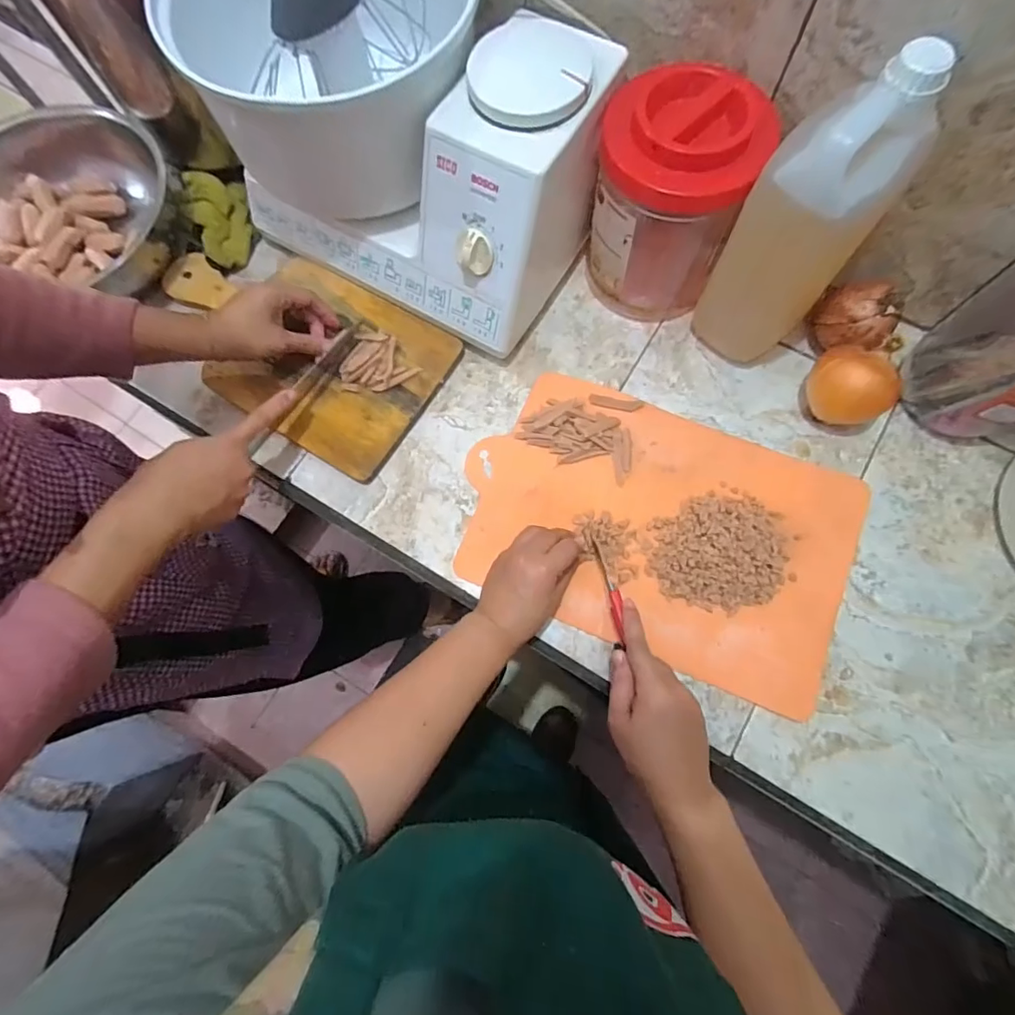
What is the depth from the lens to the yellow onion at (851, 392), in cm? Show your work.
Edge pixels: (802, 387), (901, 387)
True size across the line of sight: about 9.6 cm
Apparent size = 901 - 802 = 99 px
Focal length: about 510 px
Depth = focal length * true size / apparent size = 510 * 9.6 / 99 = 49.5 cm
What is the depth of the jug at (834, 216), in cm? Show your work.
Edge pixels: (941, 40), (703, 345)
True size across the line of sight: about 33.7 cm
Apparent size = sqrt((941 - 703)^2 + (345 - 40)^2) = 387 px
Depth = focal length * true size / apparent size = 510 * 33.7 / 387 = 44.4 cm
